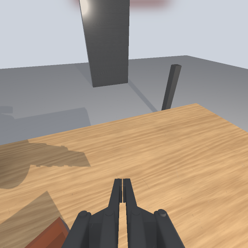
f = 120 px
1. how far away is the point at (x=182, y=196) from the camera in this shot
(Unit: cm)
16.3 centimetres.
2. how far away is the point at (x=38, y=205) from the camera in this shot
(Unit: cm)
15.4 centimetres.
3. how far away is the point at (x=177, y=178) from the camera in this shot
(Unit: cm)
18.2 centimetres.
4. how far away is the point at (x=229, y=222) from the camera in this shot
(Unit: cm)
14.1 centimetres.
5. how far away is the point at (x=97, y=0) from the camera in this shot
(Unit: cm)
165.1 centimetres.
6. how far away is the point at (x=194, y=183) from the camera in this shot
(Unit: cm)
17.6 centimetres.
